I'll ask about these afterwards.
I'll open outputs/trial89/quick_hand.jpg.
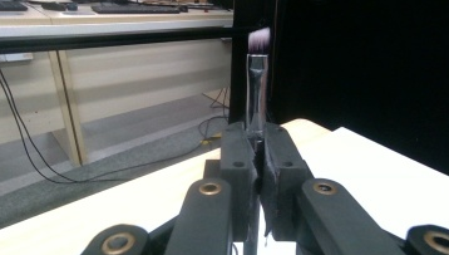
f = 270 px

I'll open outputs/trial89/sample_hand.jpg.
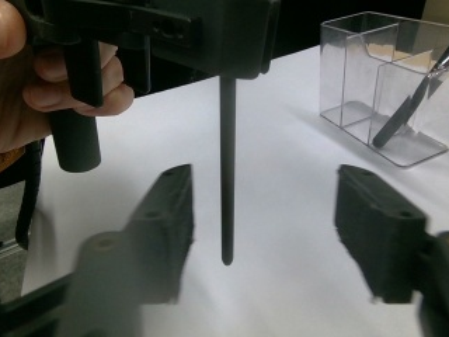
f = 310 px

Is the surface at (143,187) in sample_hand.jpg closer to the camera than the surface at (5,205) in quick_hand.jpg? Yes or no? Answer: yes
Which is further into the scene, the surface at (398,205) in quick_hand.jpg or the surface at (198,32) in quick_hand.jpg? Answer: surface at (198,32) in quick_hand.jpg
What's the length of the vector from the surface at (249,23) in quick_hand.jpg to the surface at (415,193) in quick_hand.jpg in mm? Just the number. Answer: 1078
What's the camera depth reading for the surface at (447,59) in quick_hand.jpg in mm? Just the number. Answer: 894
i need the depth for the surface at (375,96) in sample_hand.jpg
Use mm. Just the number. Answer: 252
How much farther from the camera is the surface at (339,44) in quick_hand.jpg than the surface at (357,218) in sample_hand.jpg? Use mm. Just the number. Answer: 1102
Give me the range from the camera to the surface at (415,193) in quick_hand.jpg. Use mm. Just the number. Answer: 410
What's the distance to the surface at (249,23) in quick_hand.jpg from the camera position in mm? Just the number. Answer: 1291
